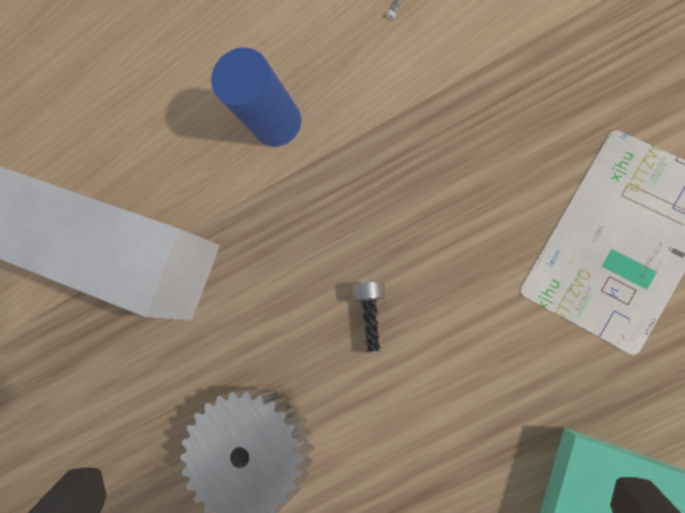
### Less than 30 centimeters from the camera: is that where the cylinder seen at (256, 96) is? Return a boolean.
True

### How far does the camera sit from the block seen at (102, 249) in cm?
23.4 centimeters.

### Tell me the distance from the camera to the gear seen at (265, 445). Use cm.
22.8 centimeters.

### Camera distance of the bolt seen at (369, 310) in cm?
23.9 centimeters.

